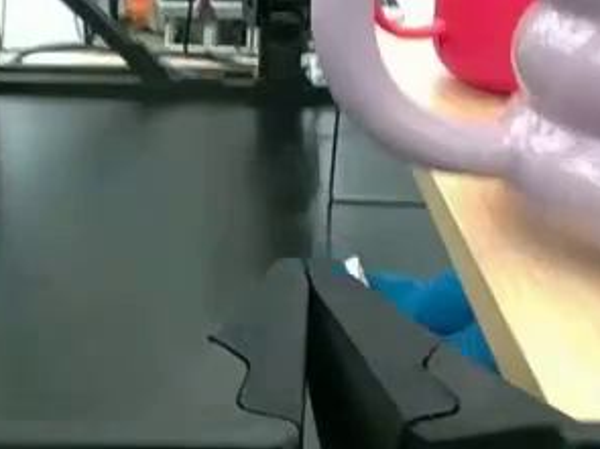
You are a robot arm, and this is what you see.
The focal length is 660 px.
> please estimate depth for the surface at <267, 169>
57.6 cm.
> Between the surface at <267, 169> and the surface at <358, 405>, what's the distance?
50.8 cm.
> What's the camera depth reading for the surface at <200, 151>?
60.7 cm.
> Give me the depth of the surface at <263, 311>.
8.3 cm.
> Depth reading at the surface at <275, 338>?
7.6 cm.
> which one closer to camera, the surface at <216, 307> or the surface at <1, 70>?
The surface at <216, 307>.
